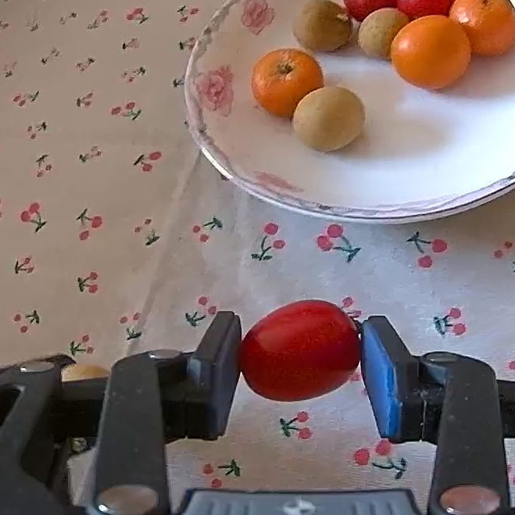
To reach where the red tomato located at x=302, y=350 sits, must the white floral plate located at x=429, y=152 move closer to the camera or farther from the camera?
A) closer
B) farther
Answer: A
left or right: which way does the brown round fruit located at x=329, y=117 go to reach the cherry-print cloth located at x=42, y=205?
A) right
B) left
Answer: B
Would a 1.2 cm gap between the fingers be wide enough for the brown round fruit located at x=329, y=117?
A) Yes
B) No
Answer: B
